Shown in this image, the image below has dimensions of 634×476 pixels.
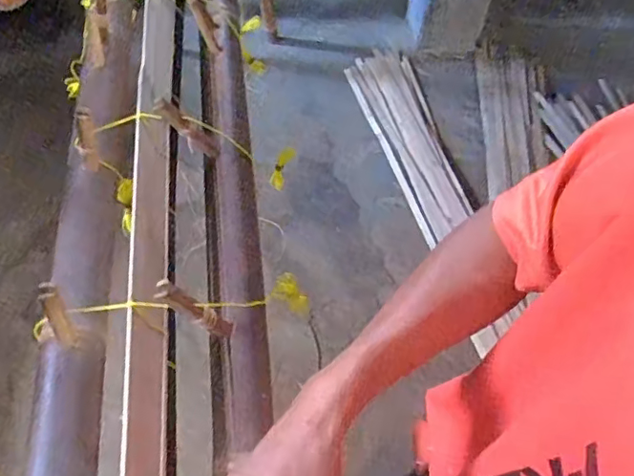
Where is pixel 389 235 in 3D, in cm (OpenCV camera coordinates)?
(18.9, -0.7, 144.9)

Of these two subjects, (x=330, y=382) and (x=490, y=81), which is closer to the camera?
(x=330, y=382)

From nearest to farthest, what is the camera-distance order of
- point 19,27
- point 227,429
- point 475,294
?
point 475,294
point 227,429
point 19,27

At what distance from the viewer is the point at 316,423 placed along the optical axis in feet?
1.02

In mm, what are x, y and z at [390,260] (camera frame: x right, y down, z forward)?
(189, 58, 1434)

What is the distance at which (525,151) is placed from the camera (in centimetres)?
166.1

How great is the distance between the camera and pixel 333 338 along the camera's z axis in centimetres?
137.2

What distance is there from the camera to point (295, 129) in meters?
1.65

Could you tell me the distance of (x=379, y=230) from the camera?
145.3 centimetres

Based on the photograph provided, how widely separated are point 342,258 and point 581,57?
876 mm

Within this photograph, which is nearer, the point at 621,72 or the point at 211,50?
the point at 211,50

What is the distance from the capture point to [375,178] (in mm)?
1676

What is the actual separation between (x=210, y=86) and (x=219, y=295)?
262 mm

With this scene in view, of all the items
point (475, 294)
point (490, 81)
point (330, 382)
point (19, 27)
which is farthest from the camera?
point (19, 27)

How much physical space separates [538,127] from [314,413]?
1511 mm

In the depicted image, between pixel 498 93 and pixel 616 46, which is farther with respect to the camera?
pixel 498 93

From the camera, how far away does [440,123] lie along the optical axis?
164.6 cm

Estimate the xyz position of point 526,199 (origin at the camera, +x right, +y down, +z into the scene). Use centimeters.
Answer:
(13.8, -2.6, 36.6)

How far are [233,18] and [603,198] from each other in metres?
0.48

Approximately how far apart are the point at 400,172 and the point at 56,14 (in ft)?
4.68

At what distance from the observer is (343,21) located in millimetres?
1736

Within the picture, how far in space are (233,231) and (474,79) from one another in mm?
1308

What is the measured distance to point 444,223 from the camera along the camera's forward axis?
4.909 ft
